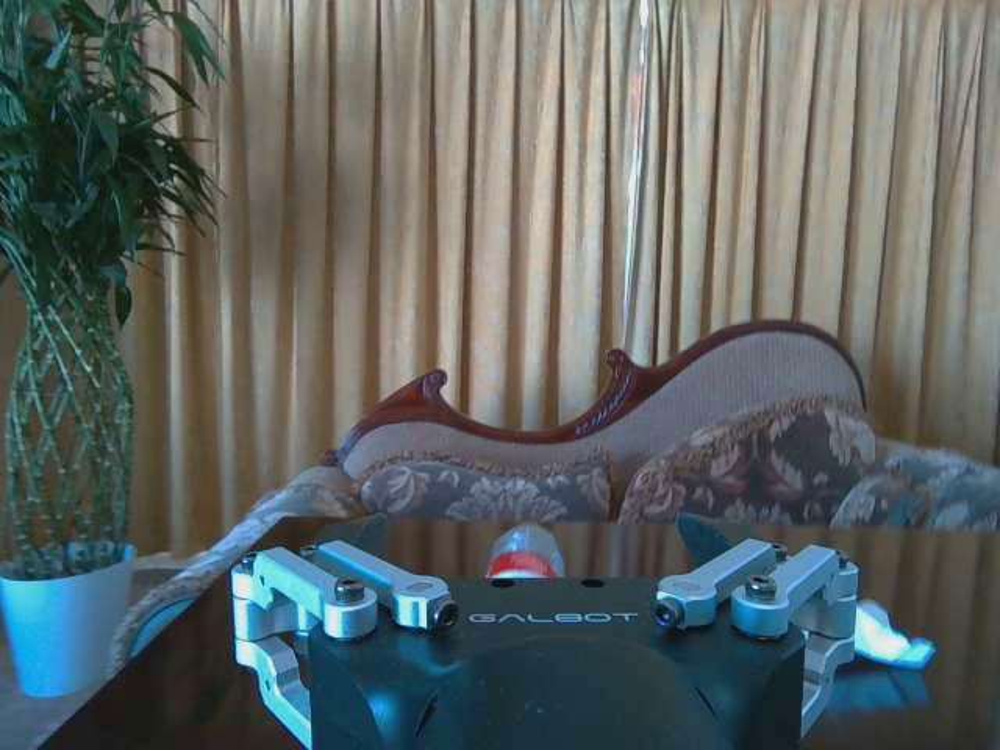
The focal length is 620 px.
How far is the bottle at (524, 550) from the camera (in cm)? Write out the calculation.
True size ≈ 5.5 cm
Edge pixels: (491, 550), (558, 550)
Apparent size = 558 − 491 = 67 px
Distance = focal length × true size ÷ apparent size = 620 × 5.5 ÷ 67 = 50.9 cm
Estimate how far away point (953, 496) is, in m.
1.297
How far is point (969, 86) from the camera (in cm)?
243.8
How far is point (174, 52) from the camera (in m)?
2.250
